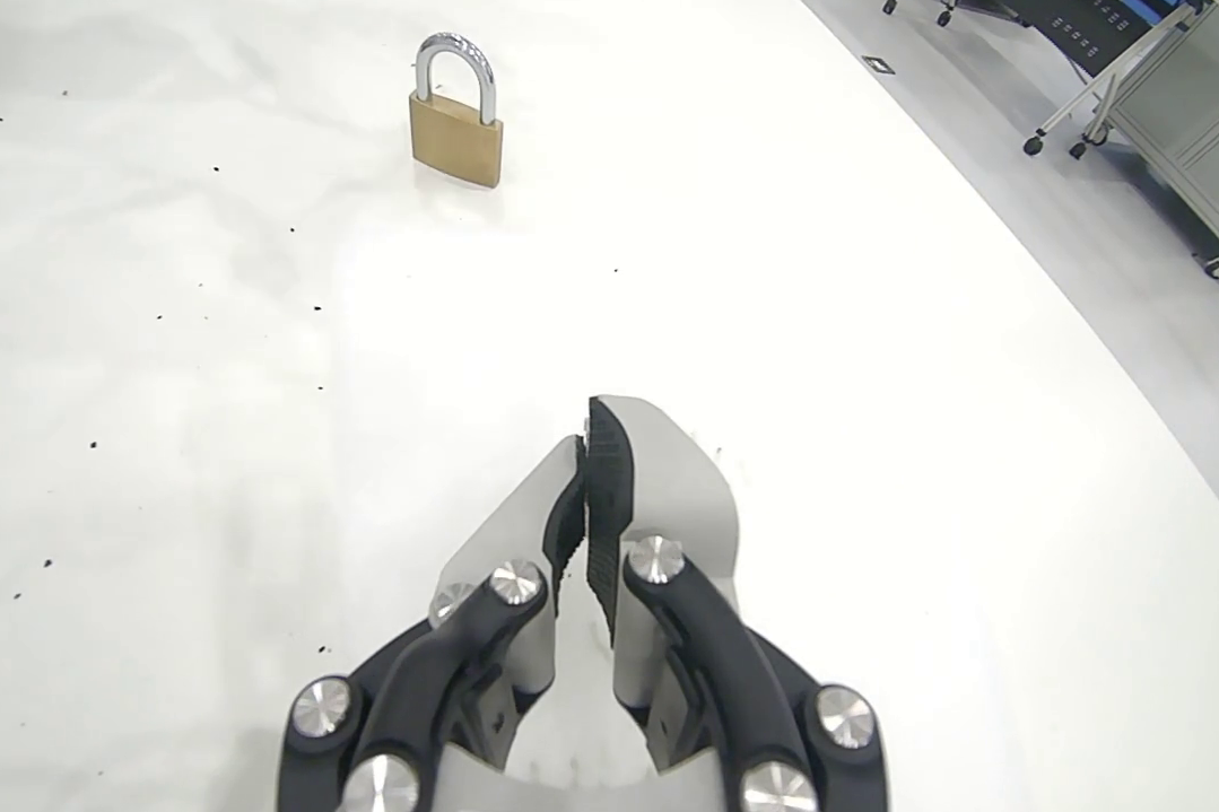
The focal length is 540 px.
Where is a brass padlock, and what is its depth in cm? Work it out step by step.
Location: (455, 138)
Opposite edges: (455, 34), (455, 176)
Size in the image = 176 - 34 = 142 px
Physical size ≈ 6.0 cm
Distance = focal length · physical size / size in the image = 540 · 6.0 / 142 = 22.8 cm
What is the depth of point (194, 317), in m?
0.207
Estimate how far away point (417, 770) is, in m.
0.060
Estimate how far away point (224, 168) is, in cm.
24.4
